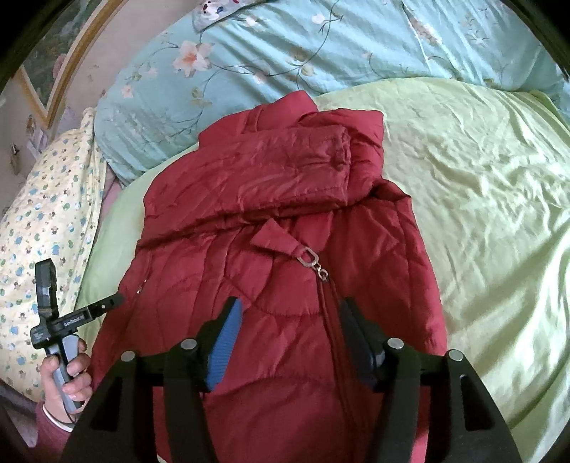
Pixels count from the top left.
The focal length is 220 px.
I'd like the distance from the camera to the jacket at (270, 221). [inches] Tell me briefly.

Approximately 9.7in.

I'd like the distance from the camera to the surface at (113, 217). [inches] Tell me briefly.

Approximately 22.9in.

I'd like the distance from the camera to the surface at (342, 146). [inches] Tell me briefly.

Approximately 9.4in.

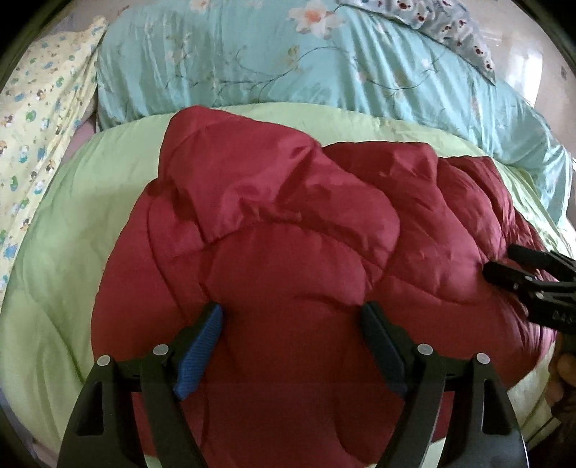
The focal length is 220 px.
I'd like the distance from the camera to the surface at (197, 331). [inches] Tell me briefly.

Approximately 3.1in.

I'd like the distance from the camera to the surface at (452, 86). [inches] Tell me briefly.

Approximately 15.3in.

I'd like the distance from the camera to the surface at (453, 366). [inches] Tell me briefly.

Approximately 2.3in.

